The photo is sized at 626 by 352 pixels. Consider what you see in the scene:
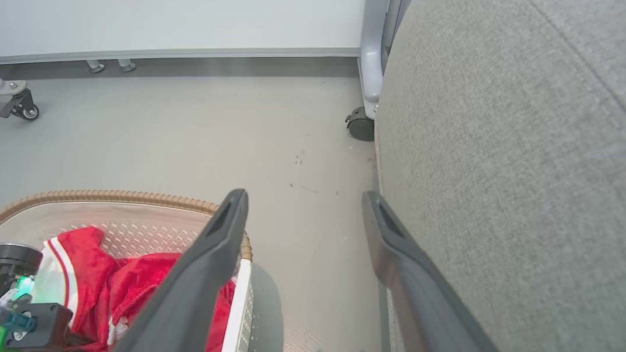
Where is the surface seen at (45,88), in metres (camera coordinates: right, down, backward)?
(-0.677, -0.223, -0.662)

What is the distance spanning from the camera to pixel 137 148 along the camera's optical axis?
1.749 feet

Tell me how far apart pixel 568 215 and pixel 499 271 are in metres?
0.034

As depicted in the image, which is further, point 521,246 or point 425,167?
point 425,167

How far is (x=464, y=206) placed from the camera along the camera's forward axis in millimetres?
149

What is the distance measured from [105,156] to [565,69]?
25.44 inches

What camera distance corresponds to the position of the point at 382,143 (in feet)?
1.111

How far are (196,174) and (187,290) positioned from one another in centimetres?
46.5

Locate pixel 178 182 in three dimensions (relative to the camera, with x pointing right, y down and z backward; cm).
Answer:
(-23.5, 1.2, -48.4)

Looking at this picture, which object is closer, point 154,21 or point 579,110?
point 579,110

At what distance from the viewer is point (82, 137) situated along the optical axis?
0.553m

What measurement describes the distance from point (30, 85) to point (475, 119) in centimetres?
98.6

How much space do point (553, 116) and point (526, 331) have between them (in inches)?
3.34

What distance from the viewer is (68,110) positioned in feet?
1.988

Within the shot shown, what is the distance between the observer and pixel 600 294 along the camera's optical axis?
9.0cm

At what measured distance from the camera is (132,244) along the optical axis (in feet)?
1.130

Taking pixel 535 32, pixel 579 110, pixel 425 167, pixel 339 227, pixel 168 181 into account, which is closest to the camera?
pixel 579 110

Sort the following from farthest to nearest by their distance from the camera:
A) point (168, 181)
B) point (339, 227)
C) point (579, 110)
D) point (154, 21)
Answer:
point (154, 21), point (168, 181), point (339, 227), point (579, 110)

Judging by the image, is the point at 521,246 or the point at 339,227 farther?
the point at 339,227

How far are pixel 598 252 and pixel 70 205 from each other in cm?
41.2

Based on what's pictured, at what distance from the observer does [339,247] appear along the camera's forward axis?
1.353ft

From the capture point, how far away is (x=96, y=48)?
0.602 metres

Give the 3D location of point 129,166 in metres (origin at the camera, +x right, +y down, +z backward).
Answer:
(-0.341, -0.017, -0.506)
